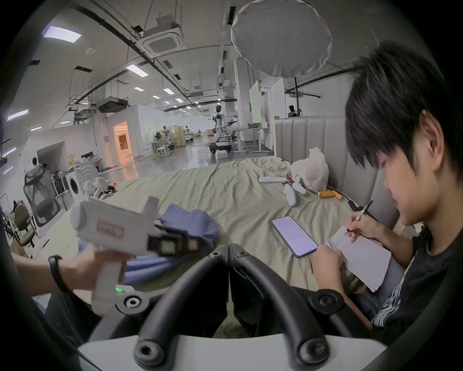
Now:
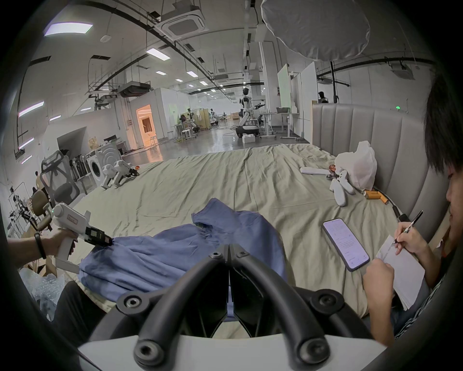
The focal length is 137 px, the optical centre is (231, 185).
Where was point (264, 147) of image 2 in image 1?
[230, 162]
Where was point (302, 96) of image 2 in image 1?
[271, 111]
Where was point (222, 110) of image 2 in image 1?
[197, 126]
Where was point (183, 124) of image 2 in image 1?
[158, 141]
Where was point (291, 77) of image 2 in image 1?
[262, 93]
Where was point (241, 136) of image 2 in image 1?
[214, 152]
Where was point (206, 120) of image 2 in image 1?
[181, 138]
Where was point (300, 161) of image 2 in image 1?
[260, 172]
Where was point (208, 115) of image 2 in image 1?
[183, 132]
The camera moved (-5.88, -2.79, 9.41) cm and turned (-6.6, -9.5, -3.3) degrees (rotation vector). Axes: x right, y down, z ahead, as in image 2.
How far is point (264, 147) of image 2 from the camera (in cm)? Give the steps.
In image 1: (230, 162)
Lens distortion: small
Without the rotation = (230, 162) rotated by (6.6, 9.5, 3.3) degrees = (255, 146)
Shift in x = 255 - 264 = -9 px, too small to triangulate
Depth by eye ≈ 106.1 cm
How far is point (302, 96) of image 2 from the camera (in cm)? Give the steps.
In image 1: (271, 111)
Lens distortion: too large to triangulate
Depth by eye ≈ 263.2 cm
